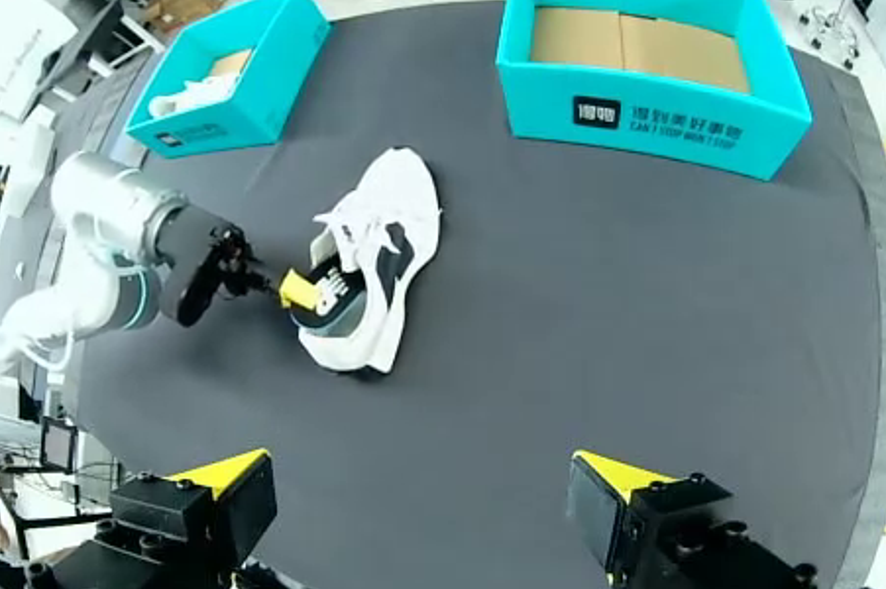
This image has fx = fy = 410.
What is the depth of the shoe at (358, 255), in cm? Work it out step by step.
Real size ~ 12.6 cm
Opposite edges: (312, 244), (416, 271)
Size in the image = sqrt((416 - 312)**2 + (271 - 244)**2) = 107 px
Distance = focal length * real size / size in the image = 410 * 12.6 / 107 = 48.3 cm
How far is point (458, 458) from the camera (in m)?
0.45
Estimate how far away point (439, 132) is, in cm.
54.6
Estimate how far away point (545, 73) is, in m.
0.37
